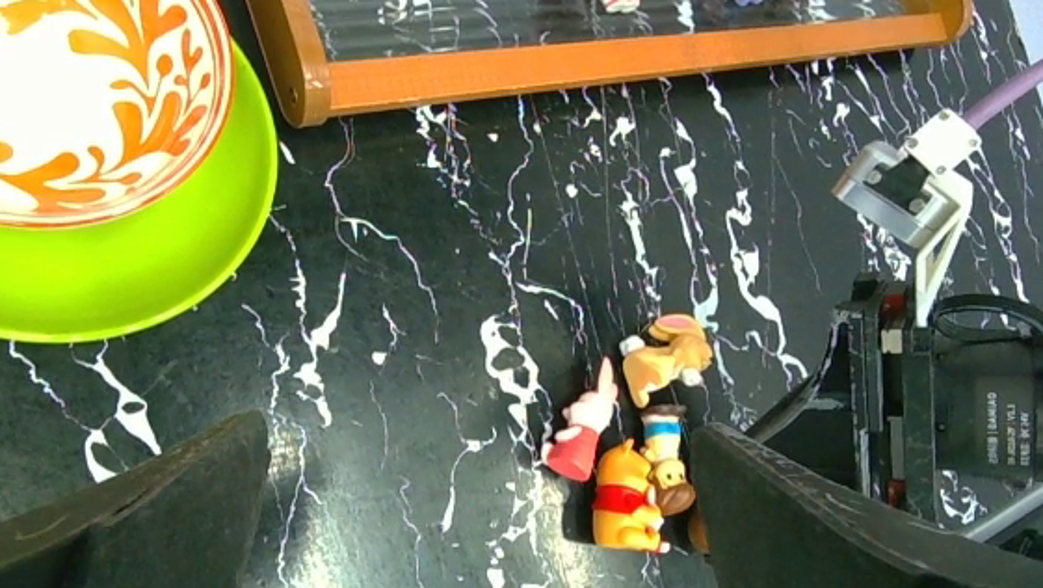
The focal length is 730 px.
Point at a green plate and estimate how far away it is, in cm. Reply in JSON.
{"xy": [103, 280], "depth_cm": 26.1}
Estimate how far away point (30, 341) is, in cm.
23.8
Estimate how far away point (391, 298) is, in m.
0.317
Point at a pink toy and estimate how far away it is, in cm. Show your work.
Pixel: (569, 454)
Endpoints: (561, 476), (604, 358)
Apparent size = √((604 - 561)² + (476 - 358)²) = 126 px
Actual size ≈ 5.8 cm
Distance = focal length × actual size / apparent size = 730 × 5.8 / 126 = 33.6 cm
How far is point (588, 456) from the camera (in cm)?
32.5
